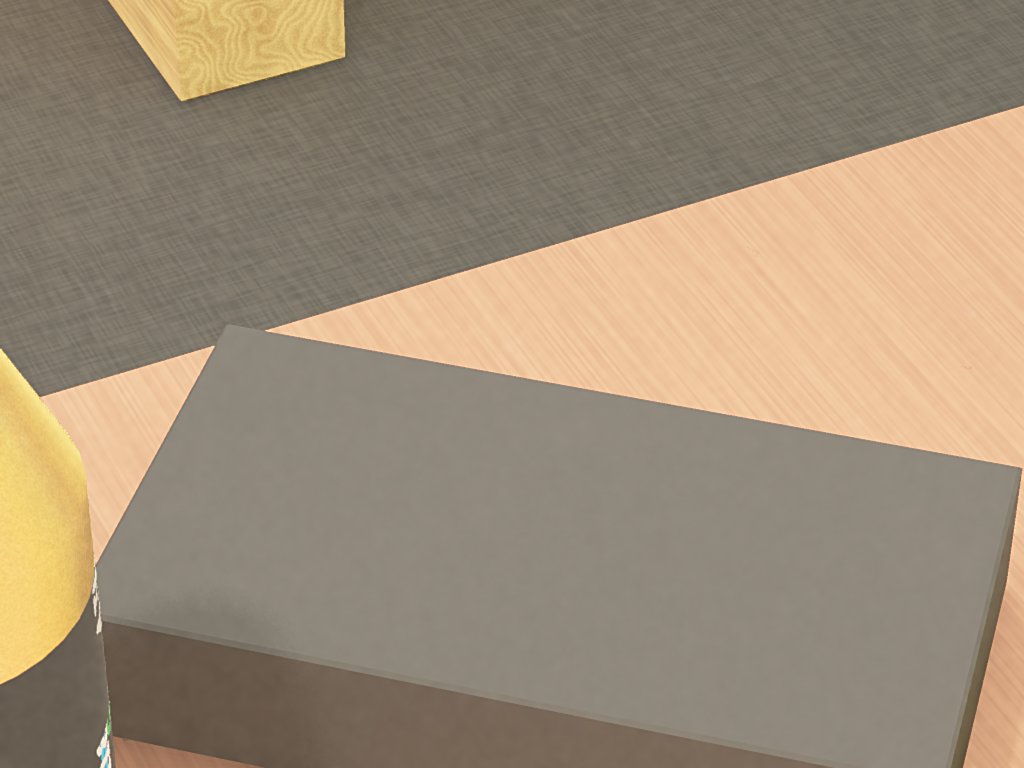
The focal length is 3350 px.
From the lens, the surface at (341, 650) is about 59.8 cm away.
The real-world distance between the surface at (281, 294) and the box seen at (539, 577) is approximately 131.1 cm.
Of the two, the surface at (210, 232) and the box seen at (539, 577), the one nearest the camera is the box seen at (539, 577).
Of the surface at (181, 660) and the surface at (573, 136), the camera is closer to the surface at (181, 660).
From the viewpoint of this photo, the surface at (599, 525) is 62.3 cm away.
The surface at (281, 294) lies at roughly 191.4 cm from the camera.
